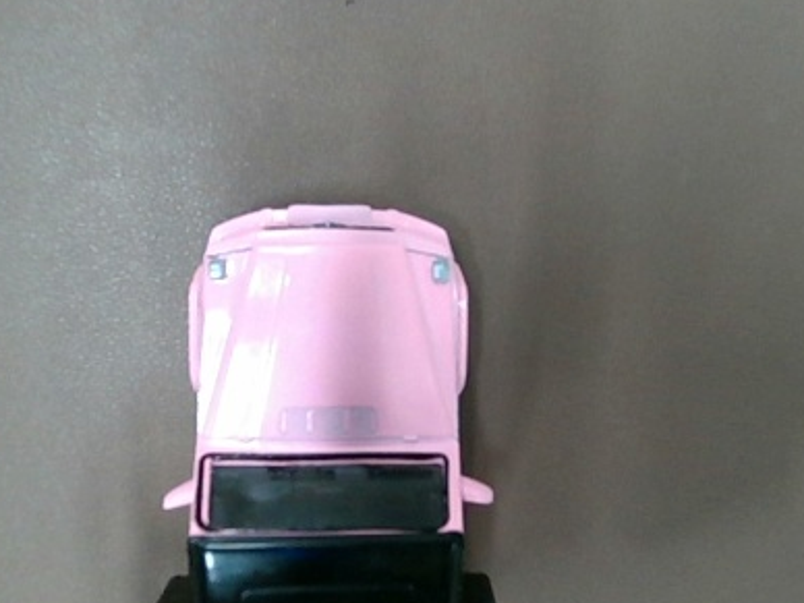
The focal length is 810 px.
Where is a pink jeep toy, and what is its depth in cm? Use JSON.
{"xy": [326, 345], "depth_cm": 13.2}
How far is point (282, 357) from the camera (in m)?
0.131
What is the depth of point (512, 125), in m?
0.167
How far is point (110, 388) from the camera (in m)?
0.169
